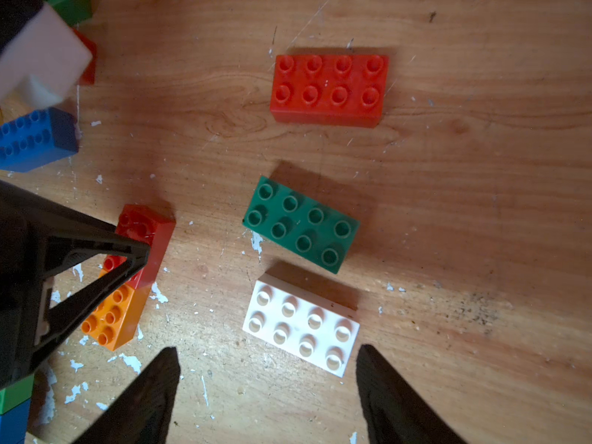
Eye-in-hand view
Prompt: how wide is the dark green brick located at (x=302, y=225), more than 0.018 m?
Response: Yes.

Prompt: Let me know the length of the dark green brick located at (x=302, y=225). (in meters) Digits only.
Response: 0.063

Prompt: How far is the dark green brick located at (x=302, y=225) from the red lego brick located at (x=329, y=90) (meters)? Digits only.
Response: 0.075

